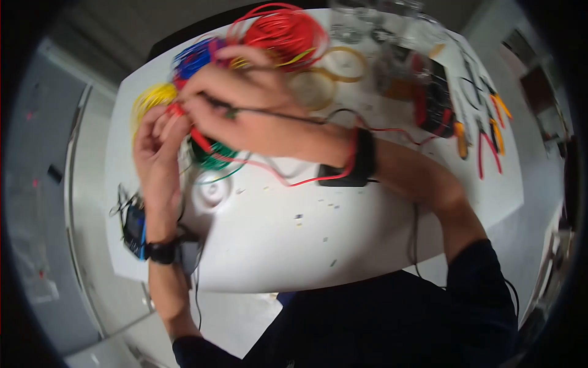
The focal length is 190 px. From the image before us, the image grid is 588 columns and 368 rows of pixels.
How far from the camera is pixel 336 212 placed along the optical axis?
10.69 inches

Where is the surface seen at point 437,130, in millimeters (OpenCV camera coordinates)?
(255, -93, 247)

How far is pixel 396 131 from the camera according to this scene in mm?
269

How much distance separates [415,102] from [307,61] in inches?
8.43

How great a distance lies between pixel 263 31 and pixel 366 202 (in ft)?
1.20

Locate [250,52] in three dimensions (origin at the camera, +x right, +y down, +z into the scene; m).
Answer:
(-0.043, -0.136, 0.158)

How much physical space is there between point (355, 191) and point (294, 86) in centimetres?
19.7

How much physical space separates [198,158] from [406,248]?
0.38 metres

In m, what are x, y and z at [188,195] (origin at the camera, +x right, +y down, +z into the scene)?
(-0.180, 0.020, 0.291)

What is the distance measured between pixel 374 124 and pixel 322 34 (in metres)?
0.23

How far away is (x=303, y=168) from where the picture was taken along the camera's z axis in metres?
0.28

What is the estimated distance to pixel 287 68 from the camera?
0.962ft

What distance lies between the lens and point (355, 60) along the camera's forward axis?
0.29 metres

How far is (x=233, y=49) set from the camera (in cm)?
16.1

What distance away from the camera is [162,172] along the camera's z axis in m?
0.19

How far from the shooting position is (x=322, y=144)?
187mm

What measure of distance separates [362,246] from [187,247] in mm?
262

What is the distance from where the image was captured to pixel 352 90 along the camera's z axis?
289mm
